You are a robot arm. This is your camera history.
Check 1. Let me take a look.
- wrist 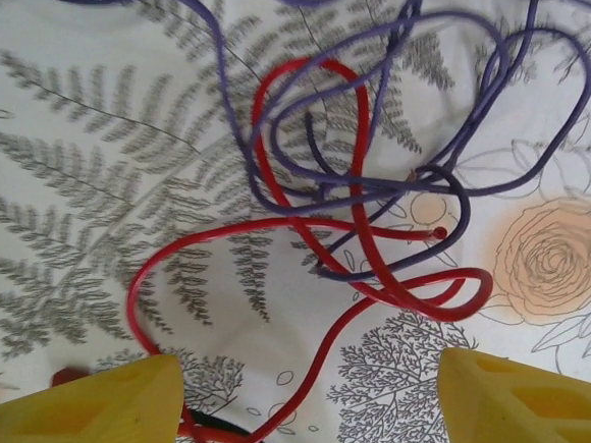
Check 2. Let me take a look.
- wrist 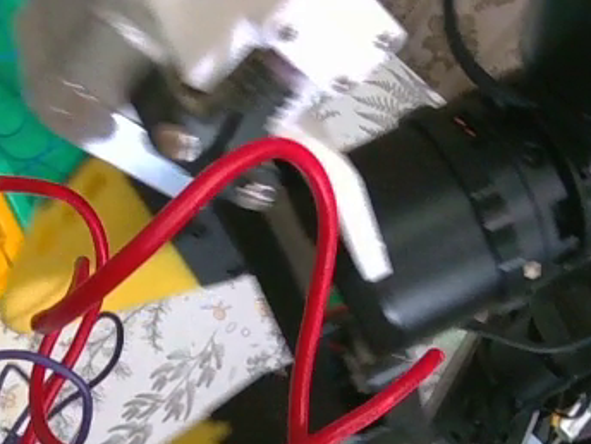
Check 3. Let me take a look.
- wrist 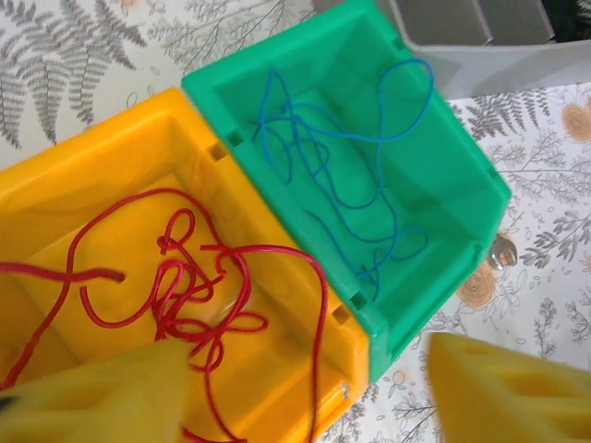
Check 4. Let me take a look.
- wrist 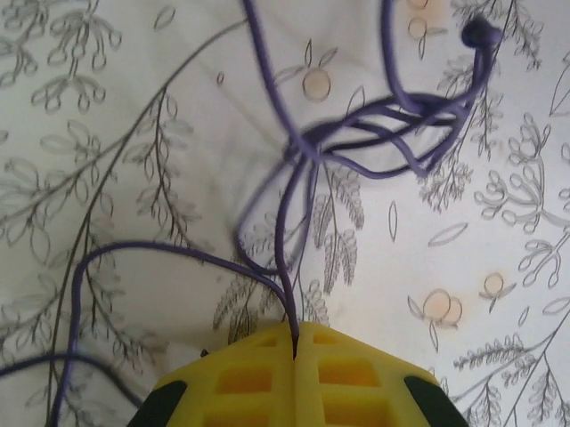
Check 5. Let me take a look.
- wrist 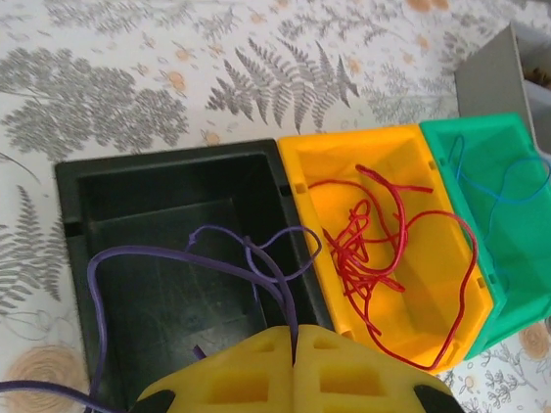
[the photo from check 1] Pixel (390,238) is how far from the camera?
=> 11.7 centimetres
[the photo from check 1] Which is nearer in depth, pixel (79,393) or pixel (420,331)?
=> pixel (79,393)
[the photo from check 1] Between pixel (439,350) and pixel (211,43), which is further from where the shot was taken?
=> pixel (439,350)
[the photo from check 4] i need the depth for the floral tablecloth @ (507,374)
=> 11.0 centimetres
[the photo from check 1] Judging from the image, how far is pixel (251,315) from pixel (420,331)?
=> 5.3 centimetres
